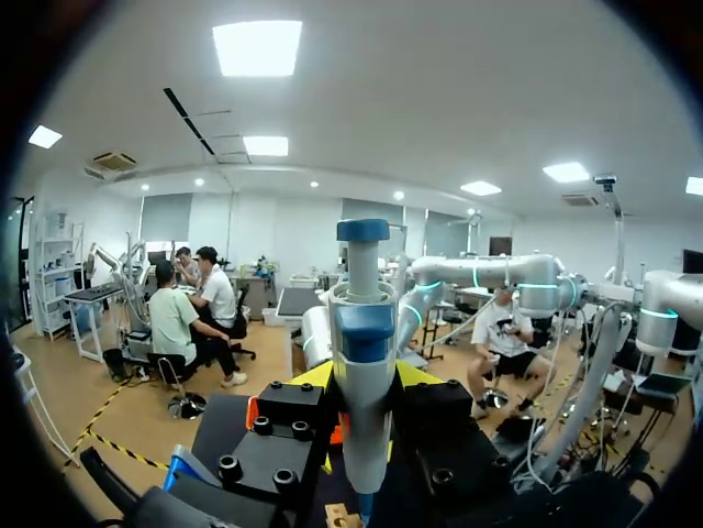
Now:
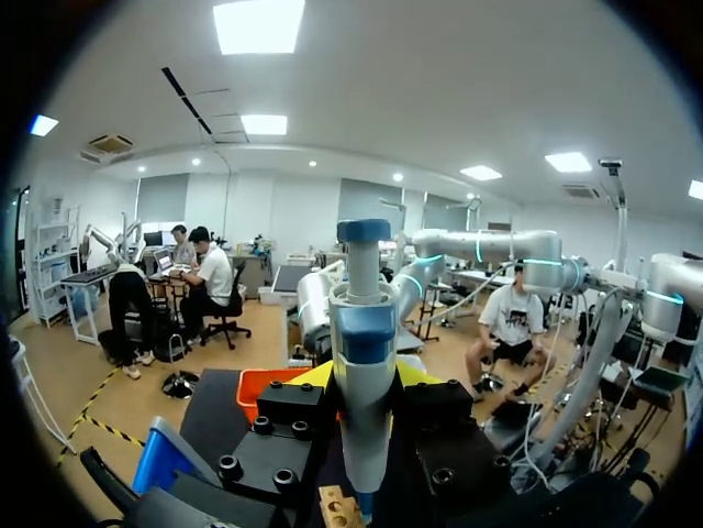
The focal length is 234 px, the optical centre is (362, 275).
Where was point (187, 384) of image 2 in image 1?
[193, 405]
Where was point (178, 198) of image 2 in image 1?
[182, 218]
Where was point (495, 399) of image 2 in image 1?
[500, 415]
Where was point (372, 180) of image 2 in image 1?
[373, 200]
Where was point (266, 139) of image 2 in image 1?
[268, 160]
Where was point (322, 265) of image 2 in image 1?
[325, 287]
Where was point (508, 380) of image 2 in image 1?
[512, 395]
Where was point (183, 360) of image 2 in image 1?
[189, 381]
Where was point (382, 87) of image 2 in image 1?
[380, 108]
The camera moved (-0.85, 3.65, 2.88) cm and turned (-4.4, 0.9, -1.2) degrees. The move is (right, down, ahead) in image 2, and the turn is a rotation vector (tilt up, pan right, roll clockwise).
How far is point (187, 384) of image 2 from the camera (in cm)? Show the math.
In image 1: (193, 405)
Lens distortion: too large to triangulate
Depth ≈ 133.0 cm
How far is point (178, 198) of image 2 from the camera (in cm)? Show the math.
In image 1: (182, 218)
Lens distortion: too large to triangulate
Depth ≈ 393.1 cm
